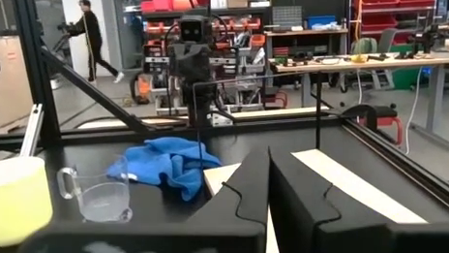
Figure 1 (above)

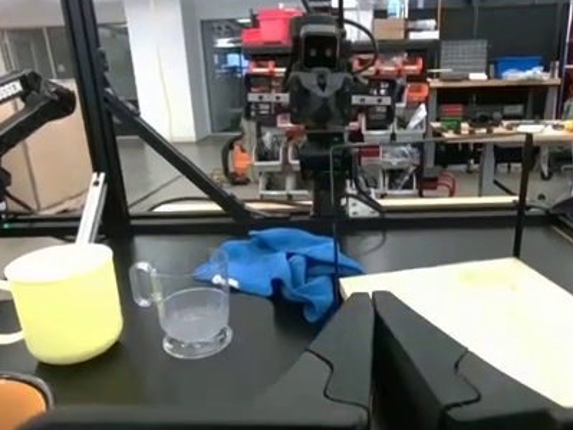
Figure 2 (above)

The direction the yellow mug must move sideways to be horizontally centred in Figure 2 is right.
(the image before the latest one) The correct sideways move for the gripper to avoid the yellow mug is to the right.
